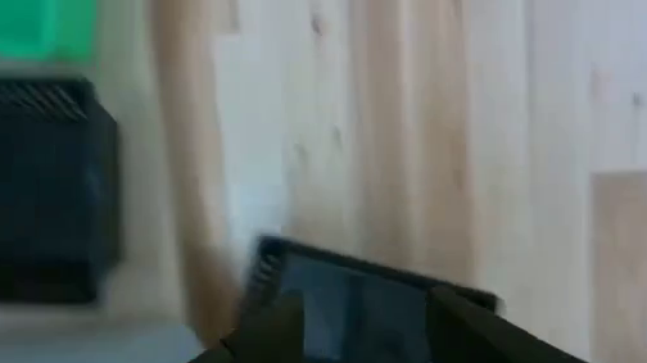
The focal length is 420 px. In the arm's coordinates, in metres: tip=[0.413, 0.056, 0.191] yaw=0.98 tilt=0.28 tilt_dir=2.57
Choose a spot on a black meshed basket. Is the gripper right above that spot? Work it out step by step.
Black meshed basket: pixel (16, 172)
Going straight down, the gripper lands at: (342, 243)
Gap right in the image ≈ -0.202 m
Gap up in the image ≈ 0.050 m
Image right, in the arm's axes = (cos(yaw), sin(yaw)) = (cos(0.98), sin(0.98)) = (0.557, 0.830)
Image up, in the arm's axes = (-sin(yaw), cos(yaw)) = (-0.830, 0.557)
Move = gap right × image right + gap up × image up = -0.202 × (0.557, 0.830) + 0.050 × (-0.830, 0.557) = (-0.154, -0.140) m
New position = tip + move = (0.413, 0.056) + (-0.154, -0.140) = (0.259, -0.084) m
Distance to move = √((-0.154)² + (-0.140)²) = 0.208 m
Lined up (within 0.02 m)? 0.208 ≥ 0.02, so no
